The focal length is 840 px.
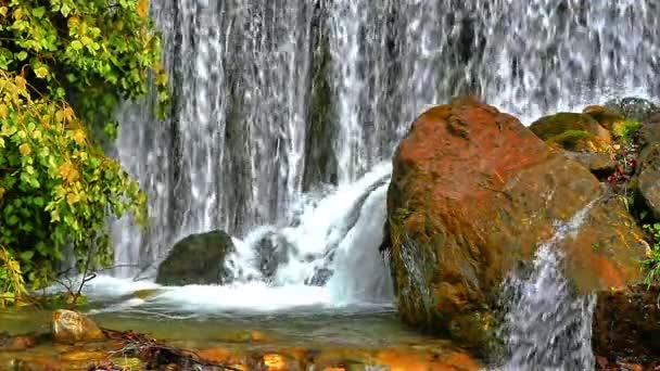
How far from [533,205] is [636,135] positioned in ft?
5.73

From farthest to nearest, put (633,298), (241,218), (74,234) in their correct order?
(241,218), (74,234), (633,298)

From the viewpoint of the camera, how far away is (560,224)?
20.6 ft

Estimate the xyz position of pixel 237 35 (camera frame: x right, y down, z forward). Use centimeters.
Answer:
(-124, -201, 1125)

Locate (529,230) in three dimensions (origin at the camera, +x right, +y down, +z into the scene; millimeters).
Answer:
(1480, 335, 6246)

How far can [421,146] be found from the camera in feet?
23.1

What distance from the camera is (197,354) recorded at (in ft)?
18.4

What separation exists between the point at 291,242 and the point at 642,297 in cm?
474

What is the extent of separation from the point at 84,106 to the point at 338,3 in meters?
4.31

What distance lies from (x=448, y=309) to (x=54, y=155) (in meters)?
3.41

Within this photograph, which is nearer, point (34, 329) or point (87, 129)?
point (34, 329)

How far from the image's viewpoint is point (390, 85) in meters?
11.5

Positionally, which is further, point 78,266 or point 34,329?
point 78,266

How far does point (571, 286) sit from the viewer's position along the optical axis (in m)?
5.96

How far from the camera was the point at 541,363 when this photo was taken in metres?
5.92

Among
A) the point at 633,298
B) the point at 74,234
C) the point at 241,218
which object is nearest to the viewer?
the point at 633,298

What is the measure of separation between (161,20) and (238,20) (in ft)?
3.41

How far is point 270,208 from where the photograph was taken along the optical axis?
10.9m

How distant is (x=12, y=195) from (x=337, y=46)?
5.31 m

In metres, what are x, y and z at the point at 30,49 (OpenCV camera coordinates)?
(-2.74, -1.25, 7.69)

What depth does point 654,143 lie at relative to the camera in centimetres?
686

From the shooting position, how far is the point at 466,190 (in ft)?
21.5

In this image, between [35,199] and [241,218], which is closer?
[35,199]
